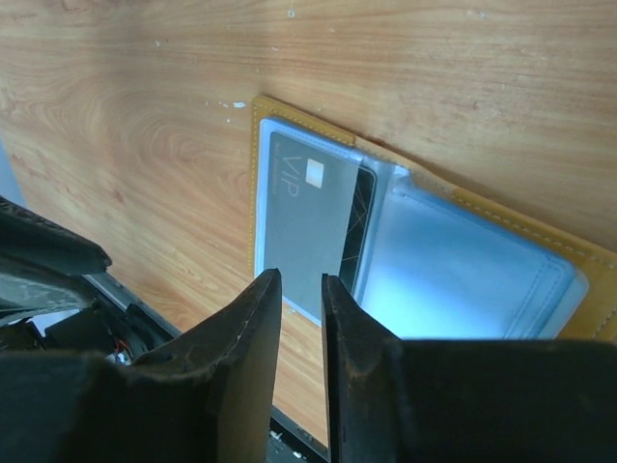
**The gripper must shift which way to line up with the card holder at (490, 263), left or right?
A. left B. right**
B

